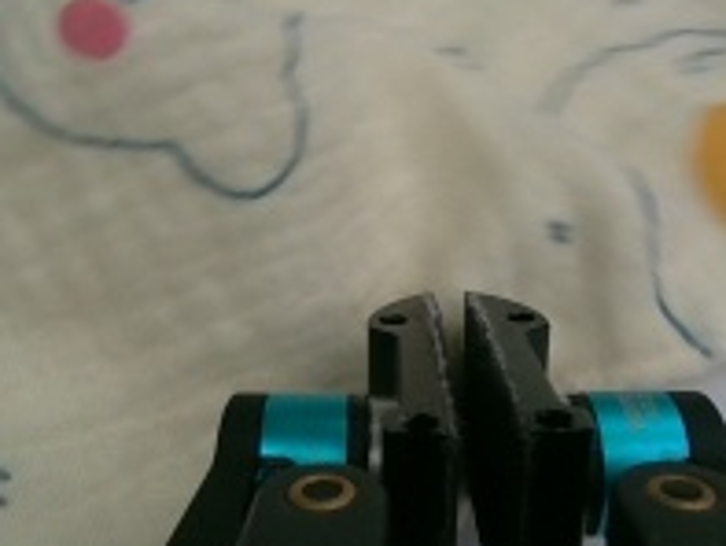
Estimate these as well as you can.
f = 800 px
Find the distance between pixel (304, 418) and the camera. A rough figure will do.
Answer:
Roughly 0.09m.
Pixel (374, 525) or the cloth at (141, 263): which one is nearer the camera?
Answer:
Pixel (374, 525).
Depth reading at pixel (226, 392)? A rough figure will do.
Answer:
Roughly 0.11m.
